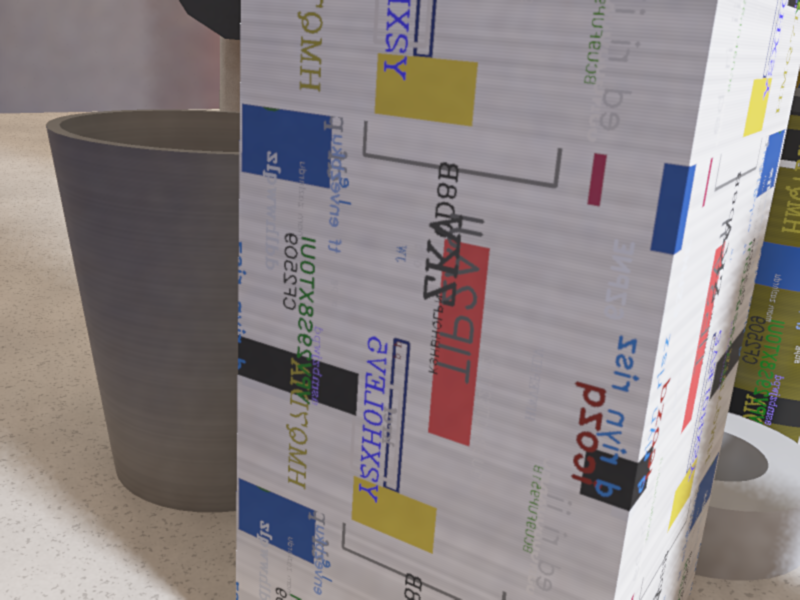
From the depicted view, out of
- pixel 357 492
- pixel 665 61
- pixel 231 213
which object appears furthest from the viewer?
pixel 231 213

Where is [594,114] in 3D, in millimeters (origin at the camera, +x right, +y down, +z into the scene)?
(25, -24, 108)

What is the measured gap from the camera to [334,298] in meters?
0.138

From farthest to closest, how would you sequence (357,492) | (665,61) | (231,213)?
(231,213)
(357,492)
(665,61)

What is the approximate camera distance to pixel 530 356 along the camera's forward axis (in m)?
0.121

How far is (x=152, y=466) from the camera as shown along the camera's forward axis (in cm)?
21.3

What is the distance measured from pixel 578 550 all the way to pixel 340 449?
0.142ft

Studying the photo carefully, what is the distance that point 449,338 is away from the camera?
0.419 feet

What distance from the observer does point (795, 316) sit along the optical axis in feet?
0.814

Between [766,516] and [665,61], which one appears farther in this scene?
[766,516]

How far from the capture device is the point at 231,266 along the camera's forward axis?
0.188 meters

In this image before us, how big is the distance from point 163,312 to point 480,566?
0.316ft

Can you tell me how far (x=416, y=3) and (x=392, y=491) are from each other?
0.077 metres

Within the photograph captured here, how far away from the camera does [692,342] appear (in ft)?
0.427

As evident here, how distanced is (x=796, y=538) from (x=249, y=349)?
0.143 meters

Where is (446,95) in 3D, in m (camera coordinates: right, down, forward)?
(0.007, -0.029, 0.119)

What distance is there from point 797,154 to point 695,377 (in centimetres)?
12.8

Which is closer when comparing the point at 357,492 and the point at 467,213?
the point at 467,213

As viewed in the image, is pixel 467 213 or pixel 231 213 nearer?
pixel 467 213

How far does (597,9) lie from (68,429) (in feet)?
0.680

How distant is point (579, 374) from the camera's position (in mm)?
118

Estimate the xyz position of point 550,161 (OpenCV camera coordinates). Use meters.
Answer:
(0.020, -0.018, 0.113)

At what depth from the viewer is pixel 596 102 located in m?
0.108
